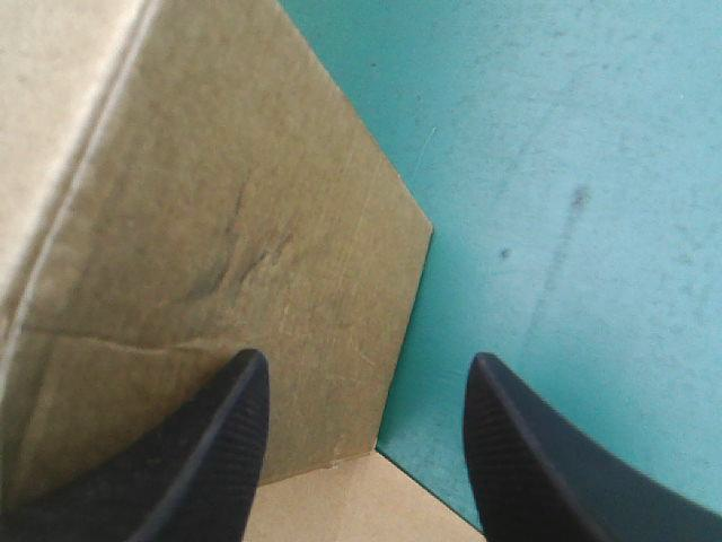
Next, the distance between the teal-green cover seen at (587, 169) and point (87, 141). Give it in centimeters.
21 cm
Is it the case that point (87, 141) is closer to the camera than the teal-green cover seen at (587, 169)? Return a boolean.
true
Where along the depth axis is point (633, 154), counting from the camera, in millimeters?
232 mm
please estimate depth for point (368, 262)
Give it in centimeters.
18 cm
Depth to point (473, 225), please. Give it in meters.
0.25 m
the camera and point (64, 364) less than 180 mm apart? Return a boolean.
true
